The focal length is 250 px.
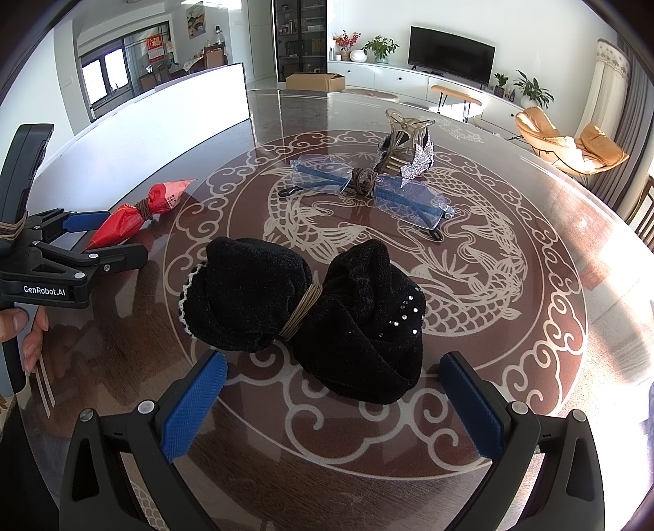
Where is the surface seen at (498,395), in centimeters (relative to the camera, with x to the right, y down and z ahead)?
(5.9, 4.1, 6.7)

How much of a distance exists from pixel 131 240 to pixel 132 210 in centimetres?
2.7

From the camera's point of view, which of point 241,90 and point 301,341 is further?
point 241,90

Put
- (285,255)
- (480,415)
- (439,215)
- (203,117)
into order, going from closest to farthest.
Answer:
(480,415) < (285,255) < (439,215) < (203,117)

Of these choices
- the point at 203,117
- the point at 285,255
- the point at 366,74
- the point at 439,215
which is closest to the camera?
the point at 285,255

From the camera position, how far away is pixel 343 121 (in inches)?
12.06

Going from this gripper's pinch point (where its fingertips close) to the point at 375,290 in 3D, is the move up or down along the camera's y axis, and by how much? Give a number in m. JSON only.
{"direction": "up", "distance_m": 0.032}

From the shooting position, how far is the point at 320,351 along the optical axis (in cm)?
9.3

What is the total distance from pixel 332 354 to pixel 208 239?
125 mm

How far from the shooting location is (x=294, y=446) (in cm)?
8.8

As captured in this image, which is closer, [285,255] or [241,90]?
[285,255]

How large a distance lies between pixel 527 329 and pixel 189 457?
19.7 cm

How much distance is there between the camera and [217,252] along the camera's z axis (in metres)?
0.087

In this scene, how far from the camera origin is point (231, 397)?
10.0cm

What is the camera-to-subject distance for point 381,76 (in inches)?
82.78

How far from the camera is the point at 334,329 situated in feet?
0.296

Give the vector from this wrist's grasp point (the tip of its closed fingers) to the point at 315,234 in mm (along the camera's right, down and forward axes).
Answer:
(-11, -65, 32)

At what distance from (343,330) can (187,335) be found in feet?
0.292

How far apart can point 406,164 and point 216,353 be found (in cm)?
19.1

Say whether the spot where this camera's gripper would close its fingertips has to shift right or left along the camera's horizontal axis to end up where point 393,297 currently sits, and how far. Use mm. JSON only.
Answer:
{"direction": "right", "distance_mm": 22}

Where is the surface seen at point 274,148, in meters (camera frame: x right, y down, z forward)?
(-0.064, -0.146, 0.249)

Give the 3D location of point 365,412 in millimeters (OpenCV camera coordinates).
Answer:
(15, 58, 97)

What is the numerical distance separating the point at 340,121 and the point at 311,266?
267 millimetres

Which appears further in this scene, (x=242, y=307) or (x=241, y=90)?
(x=241, y=90)

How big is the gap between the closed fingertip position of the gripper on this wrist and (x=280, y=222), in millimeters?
93

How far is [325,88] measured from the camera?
2.229m

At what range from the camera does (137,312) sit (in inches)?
4.98
